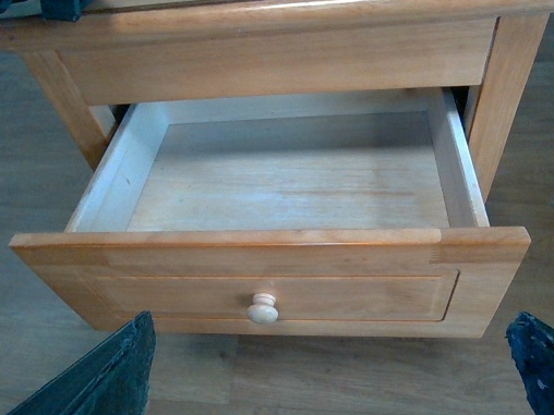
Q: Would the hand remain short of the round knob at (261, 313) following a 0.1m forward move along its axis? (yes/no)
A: yes
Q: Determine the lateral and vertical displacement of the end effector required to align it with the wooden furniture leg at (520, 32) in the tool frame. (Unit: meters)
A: right: 0.172m, up: 0.032m
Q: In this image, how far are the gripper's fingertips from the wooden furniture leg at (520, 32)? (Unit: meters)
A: 0.342m
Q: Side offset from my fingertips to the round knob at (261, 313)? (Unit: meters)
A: left: 0.031m
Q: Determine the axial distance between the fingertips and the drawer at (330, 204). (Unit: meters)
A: 0.334m
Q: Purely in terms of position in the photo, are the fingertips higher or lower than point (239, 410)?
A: higher
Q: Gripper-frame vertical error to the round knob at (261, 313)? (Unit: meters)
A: down: 0.157m
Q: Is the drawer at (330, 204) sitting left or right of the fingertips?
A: right
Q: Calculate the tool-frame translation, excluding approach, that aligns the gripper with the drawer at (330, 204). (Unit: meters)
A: right: 0.034m, down: 0.141m
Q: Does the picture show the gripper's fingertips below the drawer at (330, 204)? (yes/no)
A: yes
